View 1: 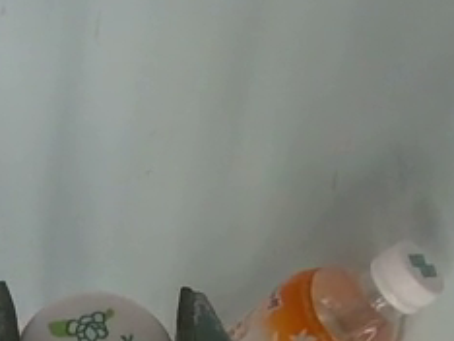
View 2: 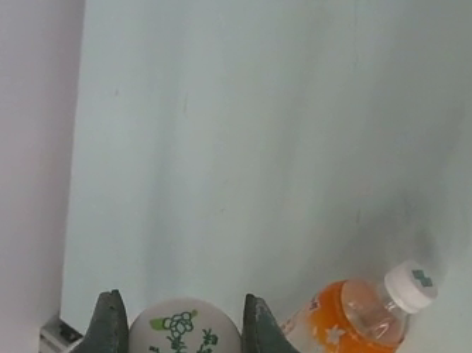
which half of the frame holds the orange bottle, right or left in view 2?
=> Right.
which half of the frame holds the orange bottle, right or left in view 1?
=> Right.
